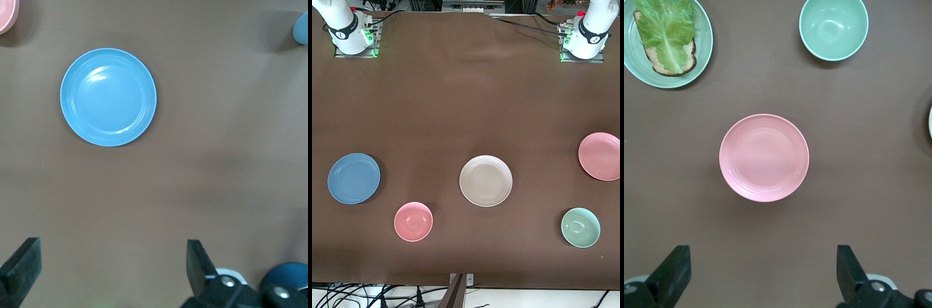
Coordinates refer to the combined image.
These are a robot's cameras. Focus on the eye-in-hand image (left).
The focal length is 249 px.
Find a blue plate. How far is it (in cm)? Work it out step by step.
Position in the image: (108, 97)
Edges: (108, 48), (108, 146)
Span in pixels = 146 - 48 = 98 px
Physical span ≈ 20.0 cm
Distance from the camera = focal length * physical span / span in pixels = 249 * 20.0 / 98 = 50.8 cm
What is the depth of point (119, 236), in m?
0.605
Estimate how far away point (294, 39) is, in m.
0.499
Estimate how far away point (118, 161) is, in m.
0.562
